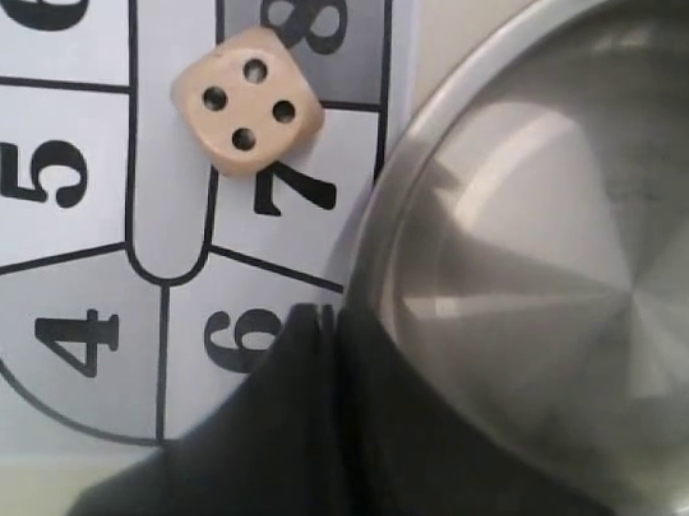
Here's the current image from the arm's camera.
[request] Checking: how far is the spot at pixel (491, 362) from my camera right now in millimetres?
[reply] 190
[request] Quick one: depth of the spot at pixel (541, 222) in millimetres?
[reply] 183
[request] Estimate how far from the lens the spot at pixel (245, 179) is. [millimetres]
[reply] 175
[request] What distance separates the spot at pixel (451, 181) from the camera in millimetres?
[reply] 177
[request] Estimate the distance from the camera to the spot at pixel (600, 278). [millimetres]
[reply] 188
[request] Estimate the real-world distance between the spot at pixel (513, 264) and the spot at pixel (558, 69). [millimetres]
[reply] 56
